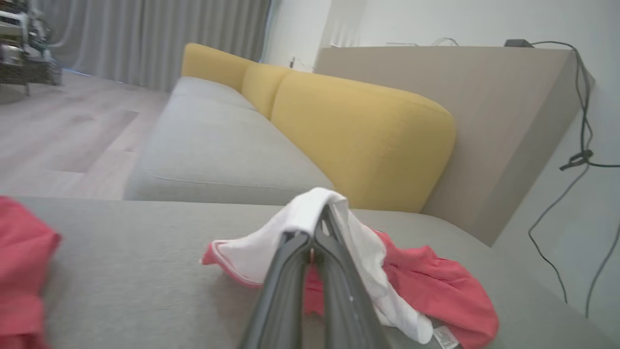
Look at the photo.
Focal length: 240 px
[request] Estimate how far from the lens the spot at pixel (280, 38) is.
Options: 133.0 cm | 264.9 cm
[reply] 264.9 cm
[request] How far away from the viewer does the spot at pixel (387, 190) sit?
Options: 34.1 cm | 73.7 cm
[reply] 73.7 cm
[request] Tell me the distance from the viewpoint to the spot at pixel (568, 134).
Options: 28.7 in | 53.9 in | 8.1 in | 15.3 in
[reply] 28.7 in
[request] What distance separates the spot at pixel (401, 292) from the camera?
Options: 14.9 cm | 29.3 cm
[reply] 29.3 cm
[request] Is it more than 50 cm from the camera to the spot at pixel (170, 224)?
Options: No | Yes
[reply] No
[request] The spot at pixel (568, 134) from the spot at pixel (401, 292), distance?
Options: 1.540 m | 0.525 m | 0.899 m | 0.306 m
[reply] 0.899 m
